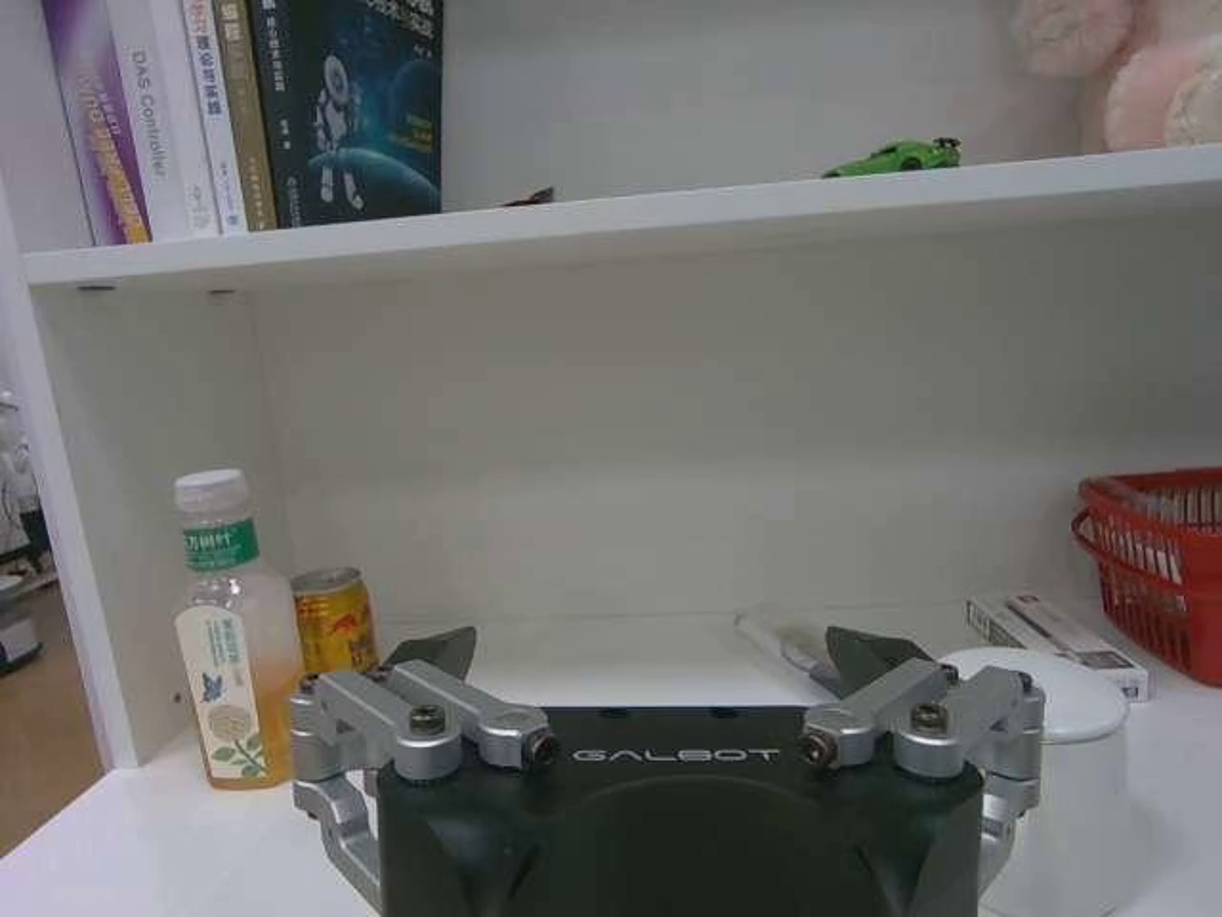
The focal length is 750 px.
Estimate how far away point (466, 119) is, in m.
0.633
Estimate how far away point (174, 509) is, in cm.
56.7
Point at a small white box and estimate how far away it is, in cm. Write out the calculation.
Location: (1024, 621)
Edges: (969, 601), (1147, 675)
Size in the image = √((1147 - 969)² + (675 - 601)²) = 193 px
Physical size ≈ 14.5 cm
Distance from the camera = focal length · physical size / size in the image = 750 · 14.5 / 193 = 56.3 cm
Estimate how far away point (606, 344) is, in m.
0.661
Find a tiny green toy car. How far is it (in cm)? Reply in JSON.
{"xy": [905, 153], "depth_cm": 43.2}
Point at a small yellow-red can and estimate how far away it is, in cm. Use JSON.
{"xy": [333, 597], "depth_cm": 58.4}
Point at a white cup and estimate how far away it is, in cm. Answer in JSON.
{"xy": [1072, 864], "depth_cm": 32.6}
